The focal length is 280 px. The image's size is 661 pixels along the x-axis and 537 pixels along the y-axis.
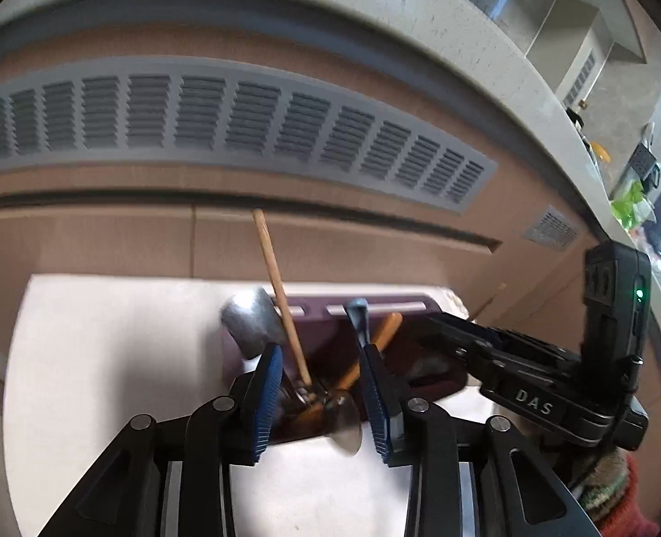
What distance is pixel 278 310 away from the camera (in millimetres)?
177

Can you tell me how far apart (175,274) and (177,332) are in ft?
0.213

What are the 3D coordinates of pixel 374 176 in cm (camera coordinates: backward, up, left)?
(-23.8, 8.2, -4.0)

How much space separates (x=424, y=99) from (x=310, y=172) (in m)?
0.112

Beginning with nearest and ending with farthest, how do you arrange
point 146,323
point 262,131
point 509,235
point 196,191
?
point 262,131, point 196,191, point 146,323, point 509,235

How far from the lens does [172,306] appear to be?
0.251m

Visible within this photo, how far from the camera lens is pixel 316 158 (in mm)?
208

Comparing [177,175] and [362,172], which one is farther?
[362,172]

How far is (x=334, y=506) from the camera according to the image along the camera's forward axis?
0.602ft

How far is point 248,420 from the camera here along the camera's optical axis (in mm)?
70

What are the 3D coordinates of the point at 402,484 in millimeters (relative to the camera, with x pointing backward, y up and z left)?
(-216, -218, -75)

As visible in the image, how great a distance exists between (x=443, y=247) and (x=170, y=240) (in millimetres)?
327

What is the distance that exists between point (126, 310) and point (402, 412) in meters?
0.270

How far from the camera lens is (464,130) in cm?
21.5

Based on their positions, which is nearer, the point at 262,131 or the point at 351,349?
the point at 262,131

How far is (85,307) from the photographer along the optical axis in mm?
200

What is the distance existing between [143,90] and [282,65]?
3.63 inches

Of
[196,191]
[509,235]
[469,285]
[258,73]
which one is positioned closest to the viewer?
[258,73]

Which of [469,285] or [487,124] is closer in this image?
[487,124]

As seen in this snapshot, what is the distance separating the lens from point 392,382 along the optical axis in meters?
0.088

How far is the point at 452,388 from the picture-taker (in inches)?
7.74

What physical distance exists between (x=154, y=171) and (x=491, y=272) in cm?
53.6

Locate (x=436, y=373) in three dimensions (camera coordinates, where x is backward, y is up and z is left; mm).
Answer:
(-206, -85, -87)
